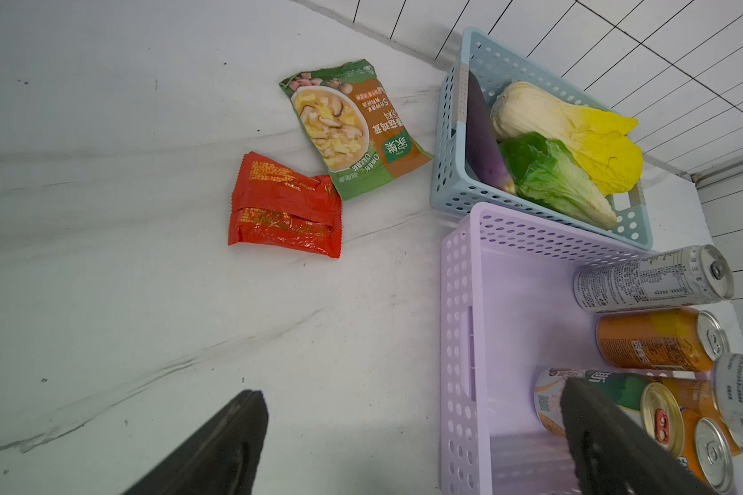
Q: To bring the purple aubergine to the middle of the view, should the image content be dragged left or right? Return JSON.
A: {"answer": "left"}
Q: If the picture were gradually cropped from its right side, which of the red foil packet near (286,205) or the pale yellow-leafed cabbage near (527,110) would survive longer? Return JSON.
A: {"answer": "the red foil packet"}
Q: If a level laser beam moves downward across the image from its top, which of the pale yellow-leafed cabbage or the red foil packet near (286,205) does it cross first? Return JSON.
A: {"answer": "the pale yellow-leafed cabbage"}
Q: To make space for a caption beside the red foil packet near (286,205), away from the pale yellow-leafed cabbage, should the image be padded on the right or left edge? Return JSON.
A: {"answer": "left"}
